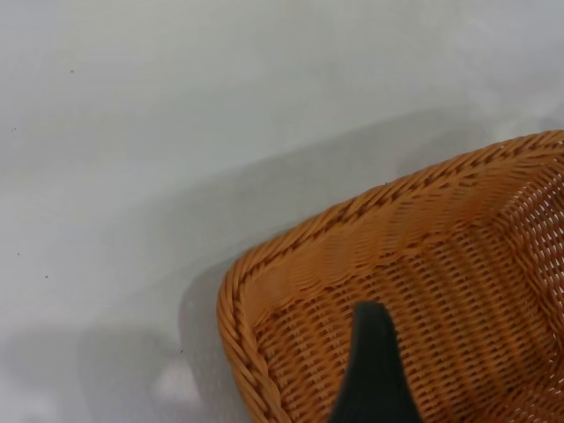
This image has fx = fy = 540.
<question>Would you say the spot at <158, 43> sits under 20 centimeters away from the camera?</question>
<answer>No.</answer>
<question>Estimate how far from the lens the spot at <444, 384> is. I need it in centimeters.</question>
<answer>38.1 centimeters from the camera.</answer>
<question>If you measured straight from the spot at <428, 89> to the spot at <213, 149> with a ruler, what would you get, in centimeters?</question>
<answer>Straight line: 20.3 centimeters.</answer>
